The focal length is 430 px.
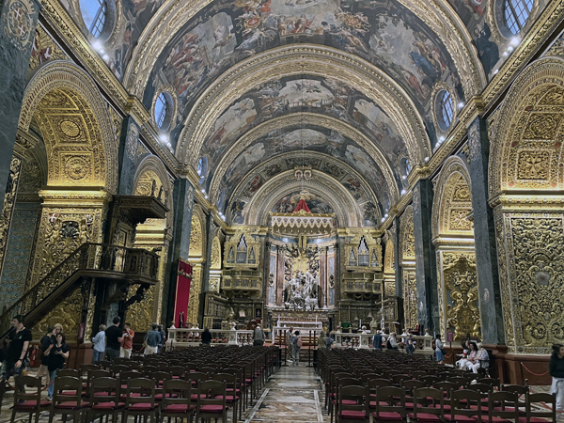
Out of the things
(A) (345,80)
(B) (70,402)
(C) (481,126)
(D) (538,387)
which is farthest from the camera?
(A) (345,80)

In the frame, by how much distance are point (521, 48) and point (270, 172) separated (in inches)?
811

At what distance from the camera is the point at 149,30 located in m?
13.8

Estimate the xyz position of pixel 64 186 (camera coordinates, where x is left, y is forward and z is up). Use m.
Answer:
(6.31, 12.58, 0.72)

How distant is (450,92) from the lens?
15391 millimetres

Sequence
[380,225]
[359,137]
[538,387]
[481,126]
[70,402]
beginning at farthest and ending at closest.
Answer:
[380,225] → [359,137] → [481,126] → [538,387] → [70,402]

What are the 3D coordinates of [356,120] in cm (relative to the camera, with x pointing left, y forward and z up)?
(-406, 2358, 493)

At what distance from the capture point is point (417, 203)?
18.7 meters

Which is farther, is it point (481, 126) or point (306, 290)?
point (306, 290)

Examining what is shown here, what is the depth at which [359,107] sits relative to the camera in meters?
22.3

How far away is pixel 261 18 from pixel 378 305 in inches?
740

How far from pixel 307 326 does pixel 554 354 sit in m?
18.0

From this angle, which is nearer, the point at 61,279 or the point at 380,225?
the point at 61,279

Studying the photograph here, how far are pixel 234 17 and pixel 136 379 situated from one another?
47.5 ft

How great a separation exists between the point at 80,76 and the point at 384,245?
21.7 m

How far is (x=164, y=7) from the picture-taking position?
13.9 m

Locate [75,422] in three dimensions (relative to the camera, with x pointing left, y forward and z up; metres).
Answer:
(2.43, 5.12, -2.49)

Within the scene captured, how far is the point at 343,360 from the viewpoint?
31.9 ft

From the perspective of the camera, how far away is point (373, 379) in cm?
592

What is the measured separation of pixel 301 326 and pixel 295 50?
14737 millimetres

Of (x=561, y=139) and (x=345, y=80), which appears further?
(x=345, y=80)

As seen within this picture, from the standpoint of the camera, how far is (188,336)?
17797 mm

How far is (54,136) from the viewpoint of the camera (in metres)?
12.3
